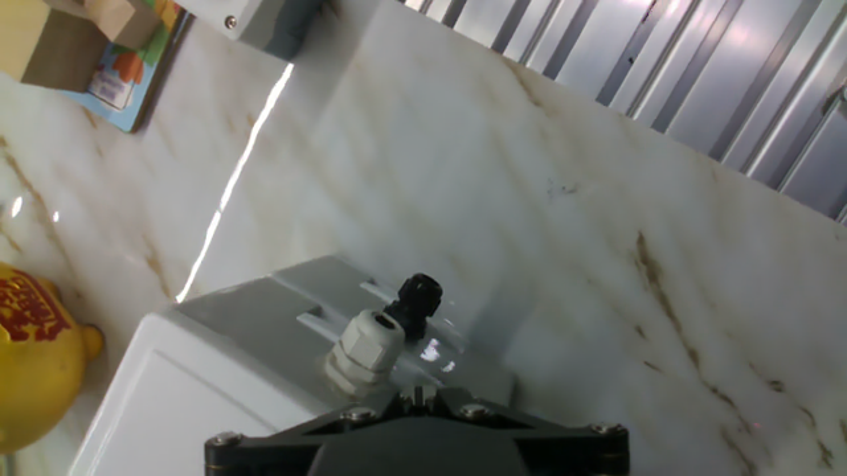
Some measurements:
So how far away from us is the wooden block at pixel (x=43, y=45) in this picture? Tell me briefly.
The wooden block at pixel (x=43, y=45) sits about 0.413m away.
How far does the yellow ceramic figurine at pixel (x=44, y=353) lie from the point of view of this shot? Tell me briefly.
I'd say 0.434m.
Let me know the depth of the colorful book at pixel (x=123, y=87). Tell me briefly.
Estimated at 0.465m.
